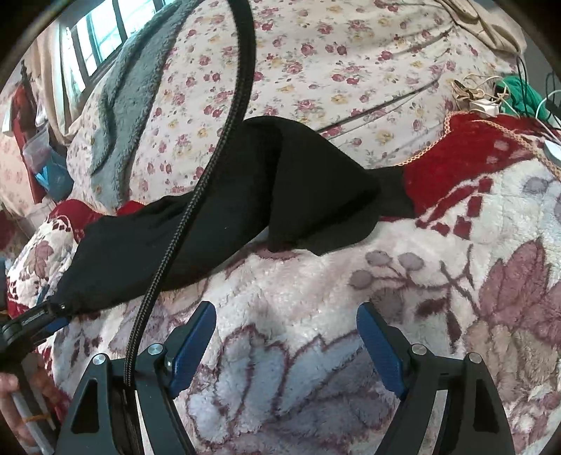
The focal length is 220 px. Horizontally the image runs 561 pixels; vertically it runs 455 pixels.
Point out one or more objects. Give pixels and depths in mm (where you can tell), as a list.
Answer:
- blanket [298,368]: 122 mm
- pants [217,217]: 181 mm
- black braided cable [196,196]

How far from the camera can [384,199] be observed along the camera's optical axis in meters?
0.254

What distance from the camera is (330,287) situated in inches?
6.59

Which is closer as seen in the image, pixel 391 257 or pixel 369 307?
pixel 369 307

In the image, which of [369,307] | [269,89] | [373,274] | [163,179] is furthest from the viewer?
[163,179]

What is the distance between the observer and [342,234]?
193mm

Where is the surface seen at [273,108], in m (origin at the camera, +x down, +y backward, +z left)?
(-0.243, -0.320, 0.015)

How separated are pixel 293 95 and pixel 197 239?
0.994 feet

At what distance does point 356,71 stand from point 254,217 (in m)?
0.340

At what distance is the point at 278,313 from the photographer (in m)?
0.158

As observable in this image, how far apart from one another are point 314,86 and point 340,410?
42.7 centimetres

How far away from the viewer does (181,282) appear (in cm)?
19.0

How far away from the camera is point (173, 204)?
1.057 ft

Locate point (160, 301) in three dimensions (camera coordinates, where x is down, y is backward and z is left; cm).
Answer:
(5.2, -18.2, 11.8)

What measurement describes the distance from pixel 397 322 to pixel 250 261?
0.140 metres

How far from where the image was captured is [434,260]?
17.2 centimetres

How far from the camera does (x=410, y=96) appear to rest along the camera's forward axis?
9.49 inches

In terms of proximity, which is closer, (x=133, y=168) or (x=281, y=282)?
(x=281, y=282)
